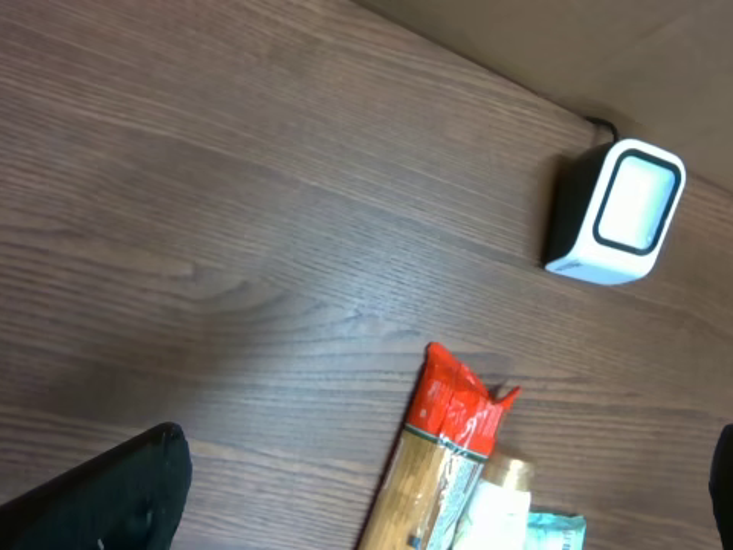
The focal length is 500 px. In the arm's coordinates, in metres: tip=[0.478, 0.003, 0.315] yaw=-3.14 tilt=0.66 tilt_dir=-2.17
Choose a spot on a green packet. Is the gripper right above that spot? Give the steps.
Green packet: at (567, 526)
Where the gripper would land: (277, 344)
Error right in the image ≈ 0.262 m
Error up in the image ≈ -0.171 m
Image right, in the arm's axes = (cos(yaw), sin(yaw)) = (cos(-3.14), sin(-3.14)) = (-1.000, -0.002)
Image up, in the arm's axes = (-sin(yaw), cos(yaw)) = (0.002, -1.000)
Move = error right × image right + error up × image up = 0.262 × (-1.000, -0.002) + (-0.171) × (0.002, -1.000) = (-0.262, 0.170) m
New position = tip + move = (0.478, 0.003) + (-0.262, 0.170) = (0.216, 0.173) m
Distance to move = √((-0.262)² + 0.170²) = 0.312 m
Lined up (within 0.02 m)? 0.312 ≥ 0.02, so no
